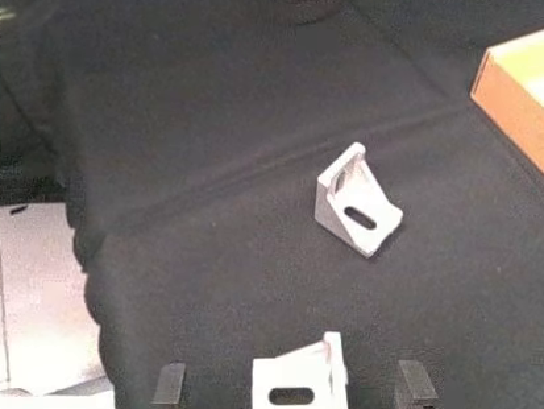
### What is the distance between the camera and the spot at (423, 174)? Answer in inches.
Around 13.0 inches.

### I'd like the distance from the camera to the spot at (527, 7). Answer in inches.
It's roughly 17.0 inches from the lens.

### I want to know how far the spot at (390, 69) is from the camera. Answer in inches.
15.3 inches, roughly.

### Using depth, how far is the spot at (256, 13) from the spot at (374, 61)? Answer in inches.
My estimate is 4.3 inches.

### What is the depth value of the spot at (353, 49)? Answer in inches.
Maybe 15.8 inches.

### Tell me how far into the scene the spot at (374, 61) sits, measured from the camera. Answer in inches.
Looks like 15.5 inches.

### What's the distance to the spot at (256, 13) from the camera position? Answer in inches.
The camera is 16.8 inches from the spot at (256, 13).

